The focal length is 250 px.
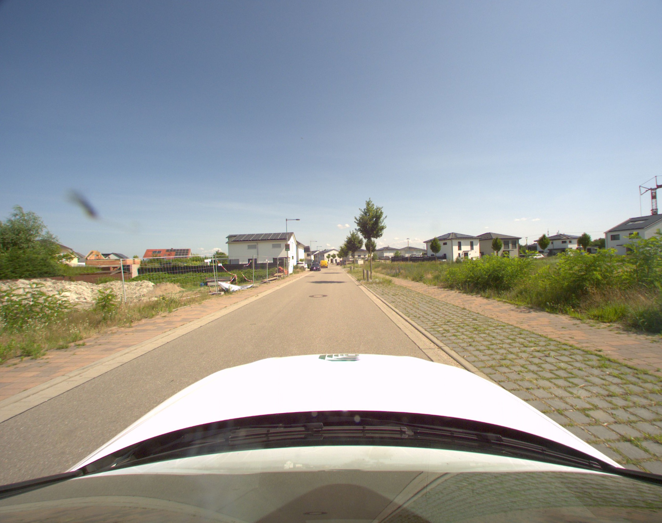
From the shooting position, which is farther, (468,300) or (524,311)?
(468,300)

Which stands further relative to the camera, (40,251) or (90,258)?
(90,258)

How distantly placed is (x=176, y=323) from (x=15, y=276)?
36.0 meters

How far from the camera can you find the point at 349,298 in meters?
10.5

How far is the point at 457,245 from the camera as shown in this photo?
211 feet

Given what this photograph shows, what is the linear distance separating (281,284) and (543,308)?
14572 mm

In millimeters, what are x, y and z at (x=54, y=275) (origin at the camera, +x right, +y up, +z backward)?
(-34103, -1871, -30018)

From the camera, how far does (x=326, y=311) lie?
24.8 feet

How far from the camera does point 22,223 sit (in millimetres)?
30030

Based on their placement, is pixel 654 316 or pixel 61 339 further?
pixel 61 339

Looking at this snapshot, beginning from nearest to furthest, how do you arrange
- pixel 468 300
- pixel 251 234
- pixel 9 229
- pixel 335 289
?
pixel 468 300
pixel 335 289
pixel 9 229
pixel 251 234

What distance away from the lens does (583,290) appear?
6081 mm

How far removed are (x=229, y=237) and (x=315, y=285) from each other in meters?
37.1

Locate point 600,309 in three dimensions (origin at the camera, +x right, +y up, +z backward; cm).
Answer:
(565, -105, -528)

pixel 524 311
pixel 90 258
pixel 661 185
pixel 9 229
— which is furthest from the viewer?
pixel 661 185

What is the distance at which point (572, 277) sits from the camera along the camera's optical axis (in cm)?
633

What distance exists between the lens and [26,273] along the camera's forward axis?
89.2ft

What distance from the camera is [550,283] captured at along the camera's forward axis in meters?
7.14

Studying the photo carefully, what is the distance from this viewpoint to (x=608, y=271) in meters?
5.92

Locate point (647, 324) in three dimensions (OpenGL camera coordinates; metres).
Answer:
(5.55, -1.14, -4.42)

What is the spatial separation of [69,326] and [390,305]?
832 cm

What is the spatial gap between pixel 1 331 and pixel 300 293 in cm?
888

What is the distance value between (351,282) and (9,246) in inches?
1603
